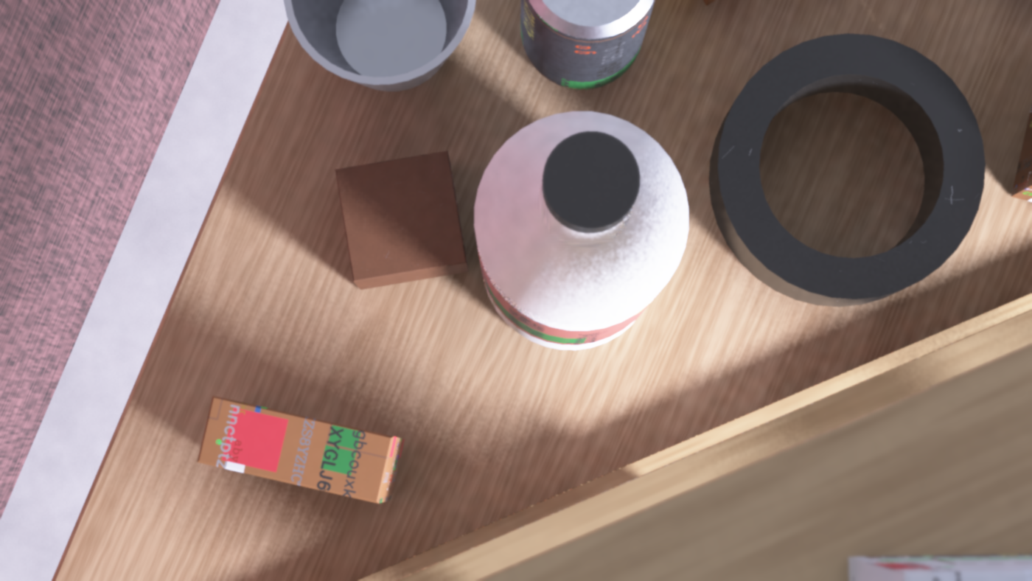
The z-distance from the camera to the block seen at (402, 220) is 1000 millimeters.
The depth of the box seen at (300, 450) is 946 millimeters.
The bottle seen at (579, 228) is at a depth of 749 millimeters.
